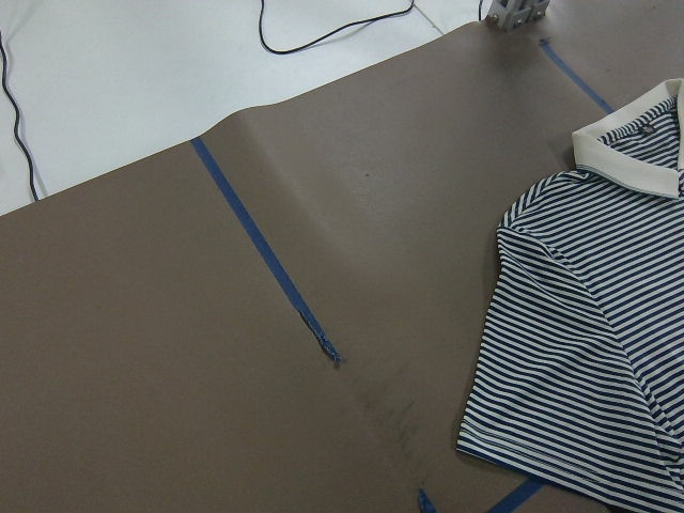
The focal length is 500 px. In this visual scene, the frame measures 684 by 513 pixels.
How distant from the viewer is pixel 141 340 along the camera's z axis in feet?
1.256

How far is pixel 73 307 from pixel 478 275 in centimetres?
33.3

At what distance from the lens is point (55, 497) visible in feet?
1.085

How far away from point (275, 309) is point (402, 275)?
0.366ft

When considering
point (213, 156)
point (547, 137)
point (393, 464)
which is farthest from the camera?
point (547, 137)

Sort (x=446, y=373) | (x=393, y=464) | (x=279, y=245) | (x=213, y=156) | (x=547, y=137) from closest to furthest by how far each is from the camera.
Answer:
(x=393, y=464), (x=446, y=373), (x=279, y=245), (x=213, y=156), (x=547, y=137)

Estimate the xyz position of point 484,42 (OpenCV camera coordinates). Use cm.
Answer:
(16.2, -24.7, 56.5)

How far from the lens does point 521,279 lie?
0.424 m

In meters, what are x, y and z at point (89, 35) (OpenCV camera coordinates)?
(-0.340, -0.301, 0.665)

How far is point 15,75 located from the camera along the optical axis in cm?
62.4

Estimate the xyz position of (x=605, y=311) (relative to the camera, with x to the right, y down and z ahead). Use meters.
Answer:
(0.222, 0.044, 0.419)

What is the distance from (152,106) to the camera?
62.1cm

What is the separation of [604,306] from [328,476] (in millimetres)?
267

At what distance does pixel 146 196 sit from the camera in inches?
17.32

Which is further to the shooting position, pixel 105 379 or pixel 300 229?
pixel 300 229

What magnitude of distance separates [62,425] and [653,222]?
0.526 m

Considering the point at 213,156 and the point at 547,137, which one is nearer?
the point at 213,156

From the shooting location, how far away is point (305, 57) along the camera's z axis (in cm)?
68.3

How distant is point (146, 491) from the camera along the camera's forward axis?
0.337m

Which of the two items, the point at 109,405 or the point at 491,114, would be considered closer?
the point at 109,405

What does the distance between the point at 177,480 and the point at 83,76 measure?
0.530 metres

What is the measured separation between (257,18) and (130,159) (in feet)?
0.943

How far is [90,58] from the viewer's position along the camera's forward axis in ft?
2.123
